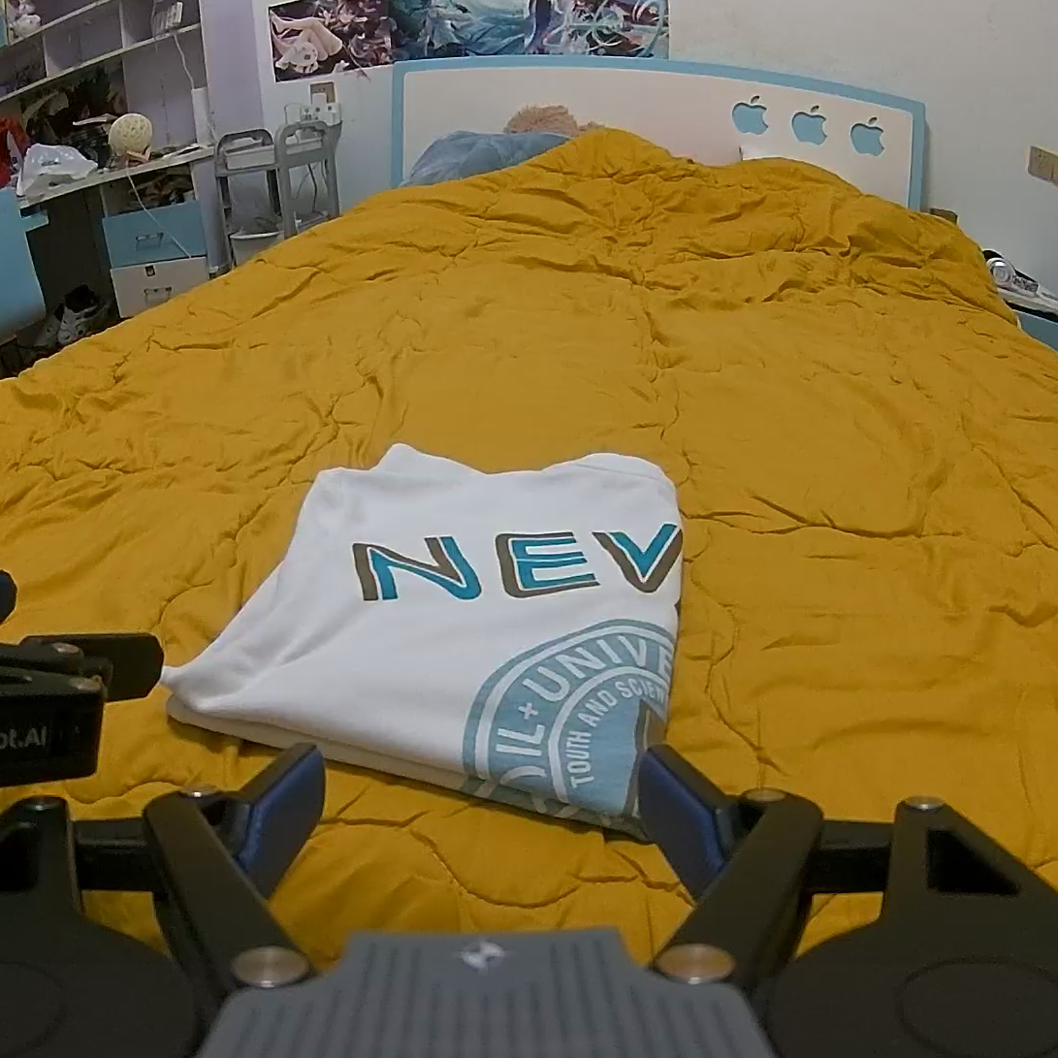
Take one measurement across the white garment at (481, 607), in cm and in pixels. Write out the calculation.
Physical span ≈ 22.9 cm
Opposite edges: (283, 559), (672, 655)
Span in the image = √((672 - 283)² + (655 - 559)²) = 401 px
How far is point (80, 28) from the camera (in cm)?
169.5
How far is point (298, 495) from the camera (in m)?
0.565
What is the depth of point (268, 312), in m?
0.970
